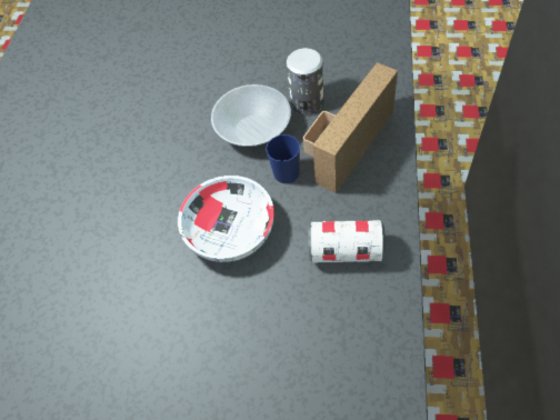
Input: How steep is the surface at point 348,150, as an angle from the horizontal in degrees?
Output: 90
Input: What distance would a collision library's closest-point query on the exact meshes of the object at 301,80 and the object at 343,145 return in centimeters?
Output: 8.4
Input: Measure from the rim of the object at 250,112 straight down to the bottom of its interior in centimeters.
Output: 4.6
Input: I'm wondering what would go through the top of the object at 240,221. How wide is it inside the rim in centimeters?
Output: 15.1
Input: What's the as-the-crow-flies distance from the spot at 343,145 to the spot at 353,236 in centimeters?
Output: 15.5
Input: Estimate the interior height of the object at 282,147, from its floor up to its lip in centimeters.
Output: 7.5
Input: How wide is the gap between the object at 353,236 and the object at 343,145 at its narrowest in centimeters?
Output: 8.2
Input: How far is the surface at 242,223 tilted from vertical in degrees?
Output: 90
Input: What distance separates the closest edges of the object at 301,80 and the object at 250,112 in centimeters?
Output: 1.5
